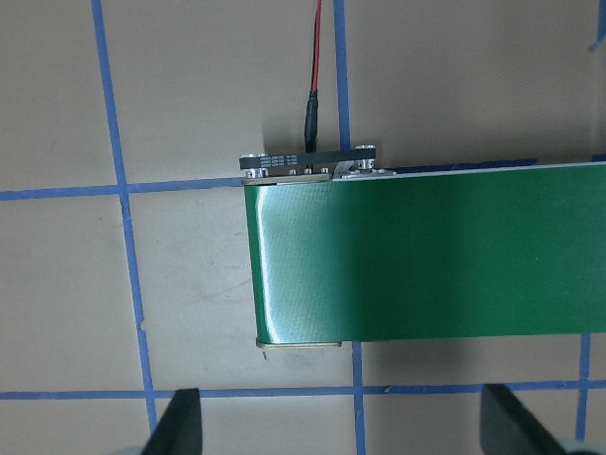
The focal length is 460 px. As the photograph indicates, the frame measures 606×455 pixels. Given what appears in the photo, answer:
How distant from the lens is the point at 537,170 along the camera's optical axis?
1.270 ft

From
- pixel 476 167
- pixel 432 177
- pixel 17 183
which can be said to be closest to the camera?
pixel 432 177

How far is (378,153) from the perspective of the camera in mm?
464

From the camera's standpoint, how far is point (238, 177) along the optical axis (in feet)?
1.568

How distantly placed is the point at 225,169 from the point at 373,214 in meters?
0.167

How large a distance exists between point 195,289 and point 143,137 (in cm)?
17.0

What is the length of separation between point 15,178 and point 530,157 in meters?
0.538

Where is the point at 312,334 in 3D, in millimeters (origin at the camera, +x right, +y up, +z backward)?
(9, -99, -423)

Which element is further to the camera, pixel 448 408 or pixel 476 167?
pixel 448 408

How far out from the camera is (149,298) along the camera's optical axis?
1.667 feet

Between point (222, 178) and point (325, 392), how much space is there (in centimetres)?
26.2

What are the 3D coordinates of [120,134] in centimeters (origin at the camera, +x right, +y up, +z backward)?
(-19.1, 9.7, -47.9)

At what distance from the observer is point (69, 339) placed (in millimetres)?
524

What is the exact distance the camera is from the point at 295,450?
528 mm

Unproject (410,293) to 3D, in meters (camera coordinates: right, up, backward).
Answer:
(0.097, -0.059, -0.411)

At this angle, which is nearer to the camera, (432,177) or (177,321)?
(432,177)

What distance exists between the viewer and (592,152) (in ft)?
1.476

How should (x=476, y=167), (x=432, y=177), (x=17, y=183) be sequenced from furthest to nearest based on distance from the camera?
(x=17, y=183), (x=476, y=167), (x=432, y=177)

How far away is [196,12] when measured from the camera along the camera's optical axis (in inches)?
17.82

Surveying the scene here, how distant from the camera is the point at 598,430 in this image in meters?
0.498

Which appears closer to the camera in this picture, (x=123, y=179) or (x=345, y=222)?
(x=345, y=222)

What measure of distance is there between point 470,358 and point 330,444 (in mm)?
186

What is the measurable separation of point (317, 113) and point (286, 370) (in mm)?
281
